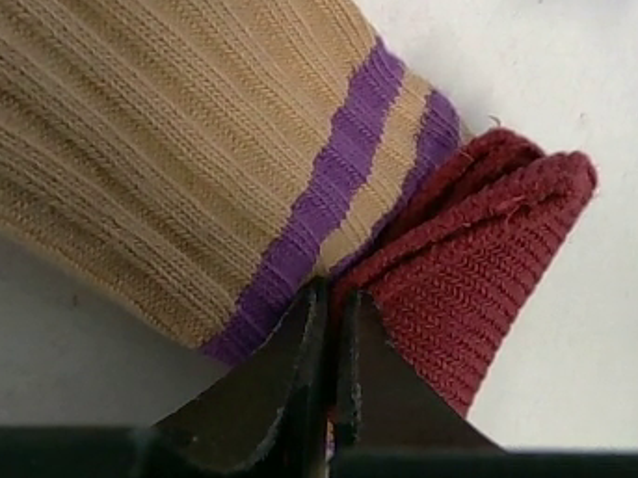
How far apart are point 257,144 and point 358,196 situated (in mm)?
27

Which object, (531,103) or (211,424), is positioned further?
(531,103)

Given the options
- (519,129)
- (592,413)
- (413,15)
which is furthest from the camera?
(592,413)

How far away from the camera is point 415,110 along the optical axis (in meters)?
0.156

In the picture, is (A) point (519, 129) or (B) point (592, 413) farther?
(B) point (592, 413)

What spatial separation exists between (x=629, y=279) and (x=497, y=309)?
0.412 feet

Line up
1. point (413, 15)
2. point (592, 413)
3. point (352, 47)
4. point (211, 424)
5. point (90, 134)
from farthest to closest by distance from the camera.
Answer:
1. point (592, 413)
2. point (413, 15)
3. point (352, 47)
4. point (90, 134)
5. point (211, 424)

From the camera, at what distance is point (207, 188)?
123 mm

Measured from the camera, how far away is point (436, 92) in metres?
0.159

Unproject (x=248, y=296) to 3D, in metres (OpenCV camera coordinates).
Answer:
(-0.012, 0.010, 0.131)

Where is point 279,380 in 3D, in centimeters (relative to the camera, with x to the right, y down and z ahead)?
(-0.5, 1.8, 9.5)

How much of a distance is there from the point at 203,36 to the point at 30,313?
5.3cm

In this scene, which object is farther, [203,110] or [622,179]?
[622,179]

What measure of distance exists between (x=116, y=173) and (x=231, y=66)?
0.088ft

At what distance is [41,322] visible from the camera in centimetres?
12.1

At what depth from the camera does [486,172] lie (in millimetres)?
155

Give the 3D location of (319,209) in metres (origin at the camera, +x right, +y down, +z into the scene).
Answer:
(0.000, -0.006, 0.137)

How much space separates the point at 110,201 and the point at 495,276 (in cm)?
8.1

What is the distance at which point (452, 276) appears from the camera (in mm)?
150

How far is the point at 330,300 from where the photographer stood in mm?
136

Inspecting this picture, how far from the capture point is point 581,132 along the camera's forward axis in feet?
0.753

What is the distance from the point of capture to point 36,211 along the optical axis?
0.111 meters
